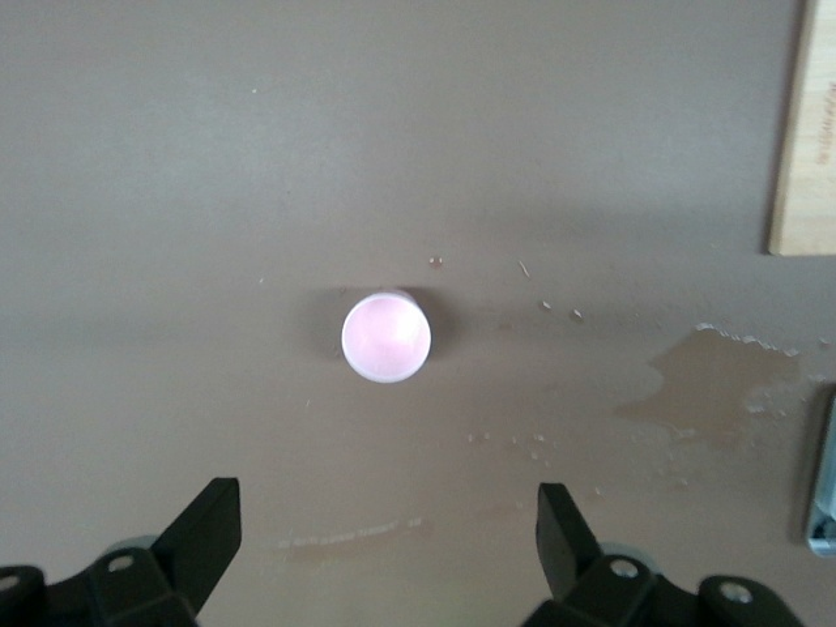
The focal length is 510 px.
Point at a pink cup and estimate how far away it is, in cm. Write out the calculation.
Location: (387, 336)
Endpoints: (386, 291), (386, 382)
Size in the image = 382 - 291 = 91 px
Actual size ≈ 7.8 cm
Distance from the camera = focal length · actual size / size in the image = 510 · 7.8 / 91 = 43.7 cm
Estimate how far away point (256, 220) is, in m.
0.490
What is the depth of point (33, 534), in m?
0.583
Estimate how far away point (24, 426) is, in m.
0.547
